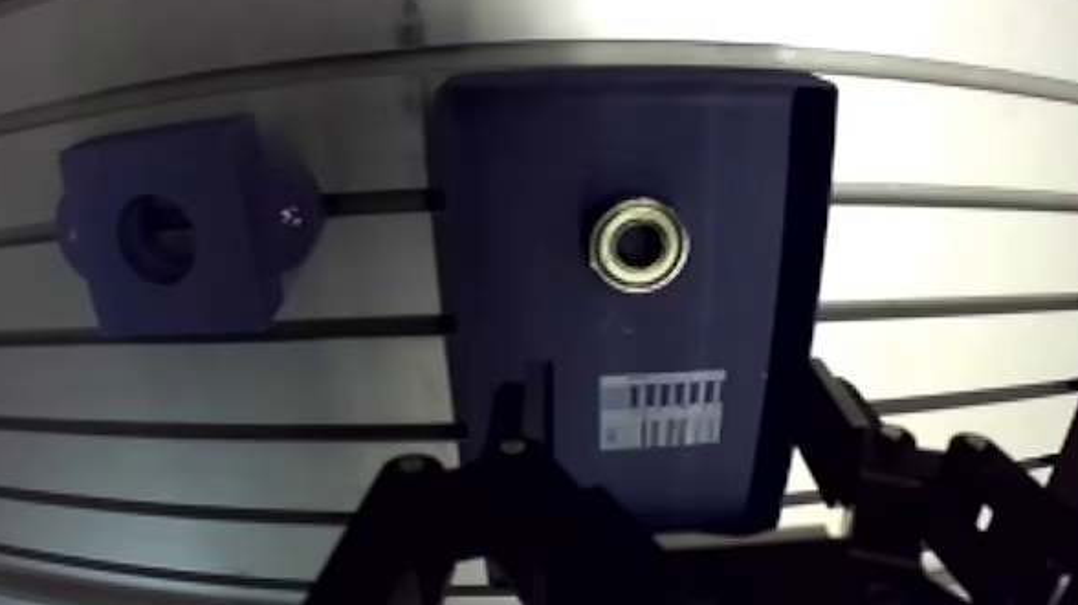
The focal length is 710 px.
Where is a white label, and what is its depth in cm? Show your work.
Pixel: (660, 409)
Endpoints: (598, 413), (723, 407)
Size in the image = sqrt((723 - 598)^2 + (413 - 407)^2) = 125 px
True size: about 5.1 cm
Distance = focal length * true size / size in the image = 710 * 5.1 / 125 = 29.0 cm
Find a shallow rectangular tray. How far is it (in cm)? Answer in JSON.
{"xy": [512, 235], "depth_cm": 24.6}
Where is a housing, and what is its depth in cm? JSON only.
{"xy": [165, 235], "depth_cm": 23.9}
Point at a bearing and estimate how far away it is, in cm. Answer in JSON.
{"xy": [642, 246], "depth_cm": 24.7}
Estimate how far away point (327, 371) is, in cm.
27.5
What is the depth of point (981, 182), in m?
0.246
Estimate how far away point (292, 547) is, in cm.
31.9
